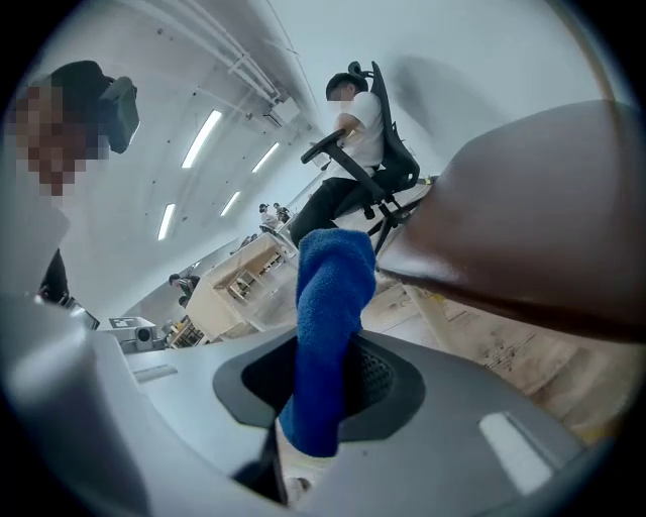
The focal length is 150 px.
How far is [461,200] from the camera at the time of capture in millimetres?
126

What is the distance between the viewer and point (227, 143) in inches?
118.58

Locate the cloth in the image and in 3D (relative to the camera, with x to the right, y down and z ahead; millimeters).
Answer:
[328,303], at (4, 28, 88)

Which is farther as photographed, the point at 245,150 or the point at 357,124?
the point at 245,150

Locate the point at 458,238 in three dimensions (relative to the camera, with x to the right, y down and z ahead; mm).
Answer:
(110, -14, 100)

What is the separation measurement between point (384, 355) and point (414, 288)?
116 mm

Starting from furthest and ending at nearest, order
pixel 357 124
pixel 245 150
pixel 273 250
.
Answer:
pixel 245 150
pixel 273 250
pixel 357 124

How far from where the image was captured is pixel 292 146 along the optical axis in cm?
416.3

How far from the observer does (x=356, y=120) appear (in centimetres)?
52.6

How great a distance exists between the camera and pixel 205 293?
113.4 centimetres

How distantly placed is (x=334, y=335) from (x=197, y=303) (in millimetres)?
1757

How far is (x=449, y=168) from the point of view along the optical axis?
200mm

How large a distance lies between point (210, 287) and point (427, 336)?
1.428 m

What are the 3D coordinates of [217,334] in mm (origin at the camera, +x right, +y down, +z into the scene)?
(-1214, 914, 1454)

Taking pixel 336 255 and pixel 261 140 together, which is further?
pixel 261 140

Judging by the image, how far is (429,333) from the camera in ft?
1.344

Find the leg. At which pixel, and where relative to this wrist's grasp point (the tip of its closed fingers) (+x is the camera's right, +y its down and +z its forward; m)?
[436, 311], offset (0.156, 0.020, 0.061)

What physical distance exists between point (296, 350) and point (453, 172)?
309mm

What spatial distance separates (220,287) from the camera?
1132mm

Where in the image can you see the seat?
(545, 222)
